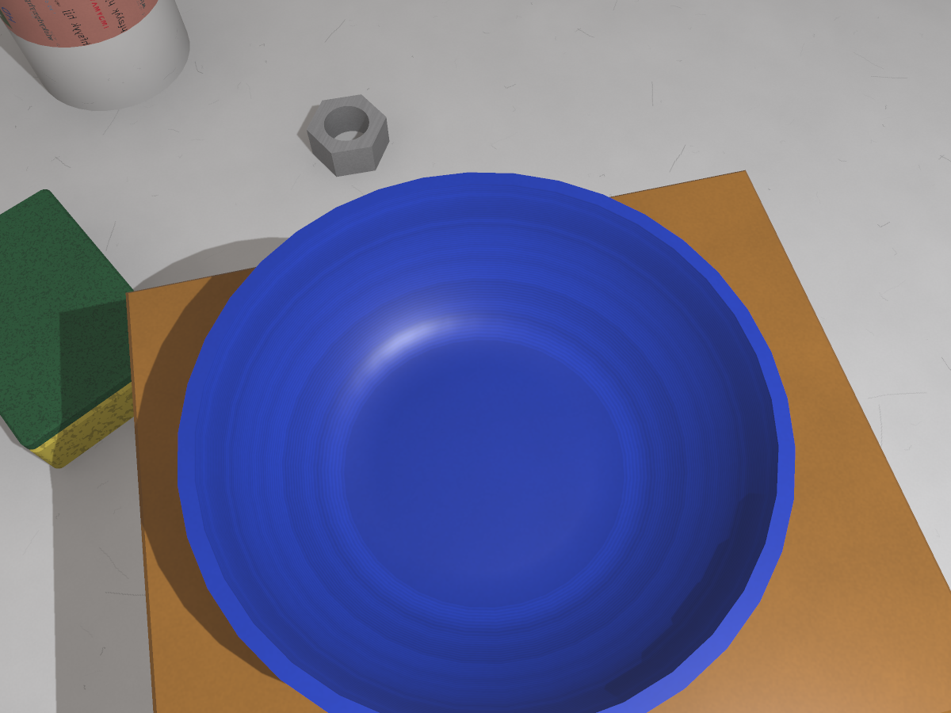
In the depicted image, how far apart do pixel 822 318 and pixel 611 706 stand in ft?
0.880

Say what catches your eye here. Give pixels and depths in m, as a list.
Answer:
- nut (345, 120): 0.392 m
- bowl (486, 454): 0.177 m

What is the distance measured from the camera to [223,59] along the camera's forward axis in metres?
0.419

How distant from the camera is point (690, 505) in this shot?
0.532 ft

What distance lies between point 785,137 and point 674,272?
269 millimetres

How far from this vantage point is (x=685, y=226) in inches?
8.19

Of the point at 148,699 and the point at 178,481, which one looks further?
the point at 148,699

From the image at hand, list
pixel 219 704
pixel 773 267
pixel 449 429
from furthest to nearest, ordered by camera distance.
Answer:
1. pixel 773 267
2. pixel 449 429
3. pixel 219 704

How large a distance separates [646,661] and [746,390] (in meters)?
0.054

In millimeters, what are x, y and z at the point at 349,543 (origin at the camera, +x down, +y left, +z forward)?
(38, 25, 166)

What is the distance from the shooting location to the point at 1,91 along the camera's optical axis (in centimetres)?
40.9

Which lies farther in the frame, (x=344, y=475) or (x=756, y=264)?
(x=756, y=264)

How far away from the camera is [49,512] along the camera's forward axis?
31.5 centimetres

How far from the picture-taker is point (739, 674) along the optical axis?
6.35 inches

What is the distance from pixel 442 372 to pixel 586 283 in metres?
0.038

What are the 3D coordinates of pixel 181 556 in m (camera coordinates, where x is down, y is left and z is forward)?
(0.041, 0.061, 0.171)

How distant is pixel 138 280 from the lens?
0.361m

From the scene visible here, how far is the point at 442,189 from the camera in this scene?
175 millimetres
